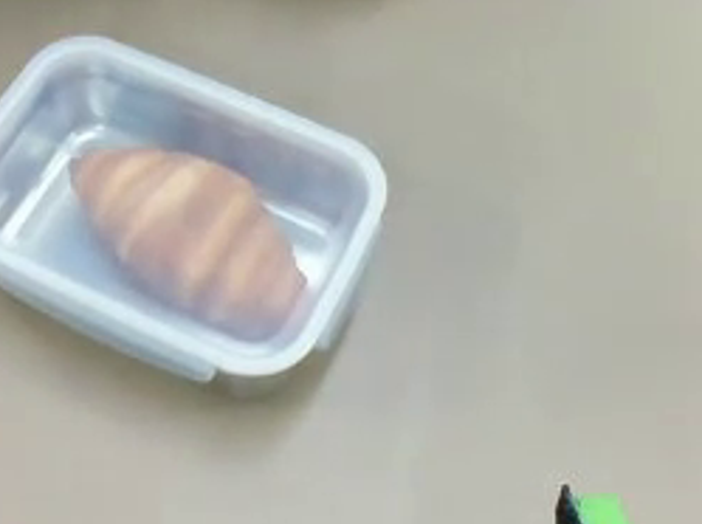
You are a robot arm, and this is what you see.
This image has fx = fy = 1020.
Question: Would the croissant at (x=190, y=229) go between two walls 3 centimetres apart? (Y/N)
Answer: N

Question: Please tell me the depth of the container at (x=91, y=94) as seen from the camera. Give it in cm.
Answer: 53.5

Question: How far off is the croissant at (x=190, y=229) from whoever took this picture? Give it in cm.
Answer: 47.0

